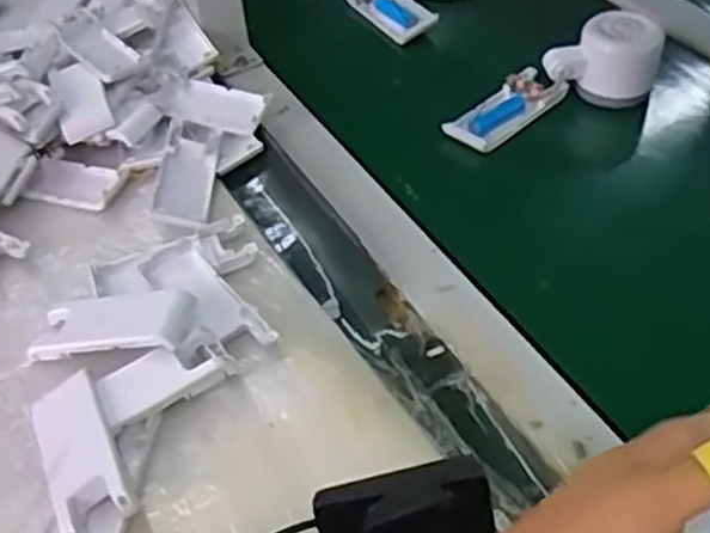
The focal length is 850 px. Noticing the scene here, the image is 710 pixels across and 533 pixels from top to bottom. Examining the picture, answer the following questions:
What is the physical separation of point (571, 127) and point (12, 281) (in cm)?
42.7

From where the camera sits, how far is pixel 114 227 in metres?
0.57

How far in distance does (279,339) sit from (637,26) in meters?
0.36

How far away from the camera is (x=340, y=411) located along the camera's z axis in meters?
0.46

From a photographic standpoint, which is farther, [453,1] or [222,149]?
[453,1]

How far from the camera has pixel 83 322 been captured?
50.5cm

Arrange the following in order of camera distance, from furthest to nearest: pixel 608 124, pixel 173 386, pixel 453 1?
pixel 453 1 > pixel 608 124 > pixel 173 386

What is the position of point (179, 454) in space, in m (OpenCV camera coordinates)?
(-0.092, 0.099, 0.446)

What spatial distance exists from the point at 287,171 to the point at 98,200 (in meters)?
0.13

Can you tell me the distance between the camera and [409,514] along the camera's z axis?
0.33 metres

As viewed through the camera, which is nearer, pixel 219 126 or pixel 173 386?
pixel 173 386

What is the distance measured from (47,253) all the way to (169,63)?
19.8cm

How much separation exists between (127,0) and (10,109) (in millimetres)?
175

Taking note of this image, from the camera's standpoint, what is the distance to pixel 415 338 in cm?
49.6

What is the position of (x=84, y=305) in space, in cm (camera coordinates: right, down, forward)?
(-16.4, 2.4, 51.0)

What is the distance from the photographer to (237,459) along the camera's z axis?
44.5 centimetres

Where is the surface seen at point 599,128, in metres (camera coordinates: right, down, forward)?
(0.188, -0.106, 0.667)

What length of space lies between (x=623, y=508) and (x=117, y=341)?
29.1cm

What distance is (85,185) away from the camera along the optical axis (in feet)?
1.97

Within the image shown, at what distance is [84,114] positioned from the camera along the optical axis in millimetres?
612

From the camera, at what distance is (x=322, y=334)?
500 mm

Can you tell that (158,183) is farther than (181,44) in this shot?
No

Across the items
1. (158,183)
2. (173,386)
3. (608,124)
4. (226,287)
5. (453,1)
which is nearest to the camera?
(173,386)
